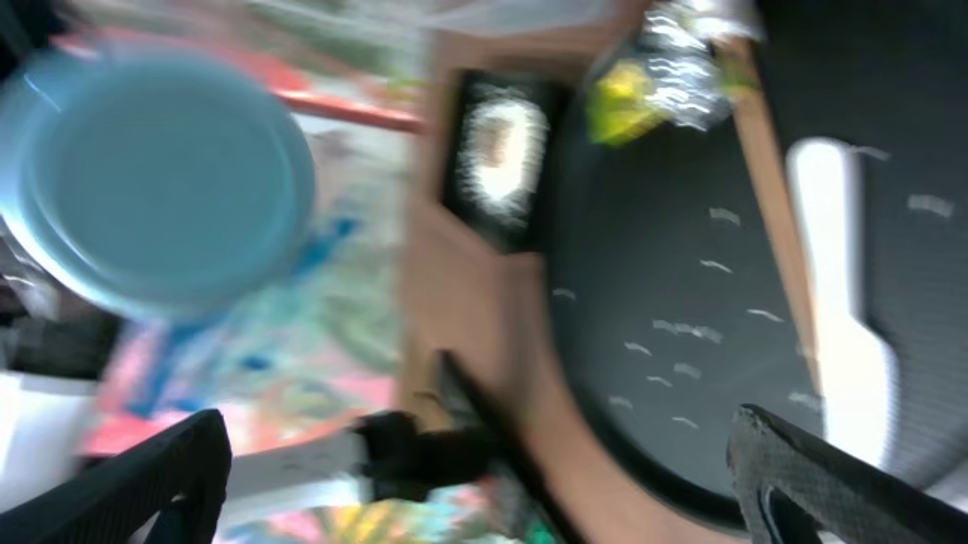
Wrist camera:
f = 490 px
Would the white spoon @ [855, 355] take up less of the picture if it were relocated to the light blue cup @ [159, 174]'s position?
no
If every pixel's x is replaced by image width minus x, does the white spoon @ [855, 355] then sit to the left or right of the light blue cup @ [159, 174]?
left
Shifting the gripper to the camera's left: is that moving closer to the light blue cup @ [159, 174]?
yes
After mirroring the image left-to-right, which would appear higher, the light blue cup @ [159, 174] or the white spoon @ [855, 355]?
the light blue cup
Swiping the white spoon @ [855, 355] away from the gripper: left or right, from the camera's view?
right
